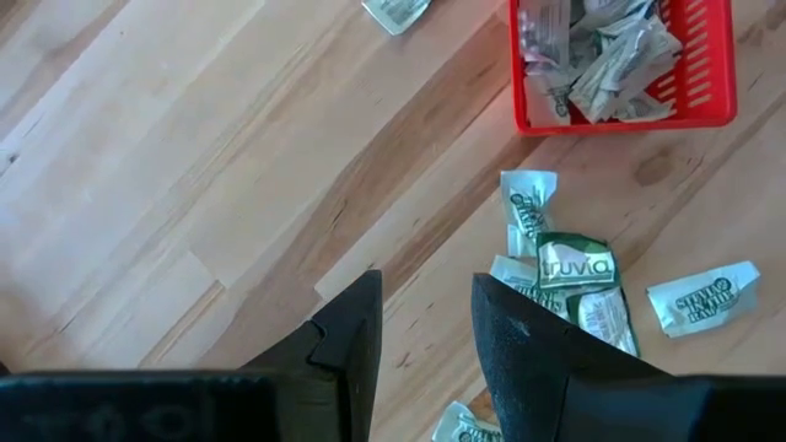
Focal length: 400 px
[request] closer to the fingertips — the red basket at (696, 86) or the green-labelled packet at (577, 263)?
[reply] The green-labelled packet.
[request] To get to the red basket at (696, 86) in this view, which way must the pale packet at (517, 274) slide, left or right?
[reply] Right.
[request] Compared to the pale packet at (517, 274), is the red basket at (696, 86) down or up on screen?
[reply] Up.
